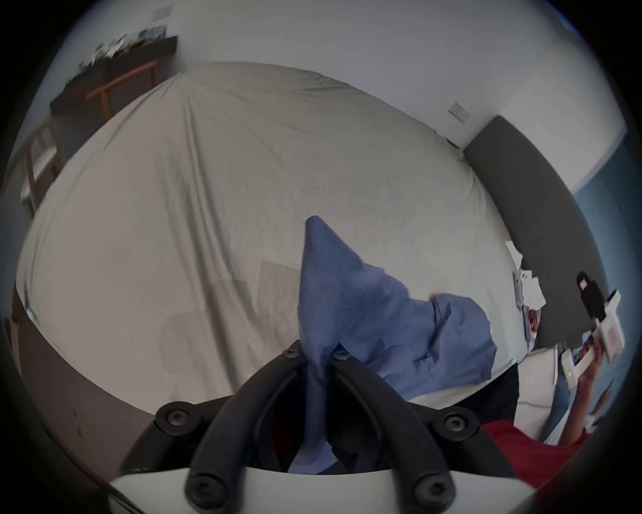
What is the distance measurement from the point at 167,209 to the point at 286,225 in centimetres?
20.5

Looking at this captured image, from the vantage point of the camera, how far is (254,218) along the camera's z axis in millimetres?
284

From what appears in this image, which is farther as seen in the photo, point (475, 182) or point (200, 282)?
point (475, 182)

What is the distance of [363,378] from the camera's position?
0.068m

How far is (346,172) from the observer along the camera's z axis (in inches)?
16.02

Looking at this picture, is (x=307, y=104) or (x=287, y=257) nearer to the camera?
(x=287, y=257)

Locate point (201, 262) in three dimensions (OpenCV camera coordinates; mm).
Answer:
(-164, 6, 228)

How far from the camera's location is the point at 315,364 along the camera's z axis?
0.087m

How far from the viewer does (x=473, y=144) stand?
984 millimetres

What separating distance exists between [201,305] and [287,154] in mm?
337

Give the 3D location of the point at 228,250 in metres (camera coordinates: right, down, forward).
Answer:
(-0.131, -0.010, 0.249)

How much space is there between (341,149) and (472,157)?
130.7cm

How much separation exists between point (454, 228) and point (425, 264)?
235 mm

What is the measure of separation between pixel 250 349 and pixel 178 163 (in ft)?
1.180

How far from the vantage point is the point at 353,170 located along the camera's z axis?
1.376 ft

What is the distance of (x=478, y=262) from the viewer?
0.460m

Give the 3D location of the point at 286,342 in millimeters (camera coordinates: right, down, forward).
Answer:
(-45, 108, 226)

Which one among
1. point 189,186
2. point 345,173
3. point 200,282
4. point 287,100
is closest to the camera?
point 200,282

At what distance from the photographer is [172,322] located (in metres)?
0.185

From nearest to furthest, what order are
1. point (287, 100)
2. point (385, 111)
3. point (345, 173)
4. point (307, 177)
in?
point (307, 177) → point (345, 173) → point (287, 100) → point (385, 111)

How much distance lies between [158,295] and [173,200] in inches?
6.17

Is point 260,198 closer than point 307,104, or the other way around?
point 260,198

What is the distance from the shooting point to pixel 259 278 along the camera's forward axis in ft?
0.815
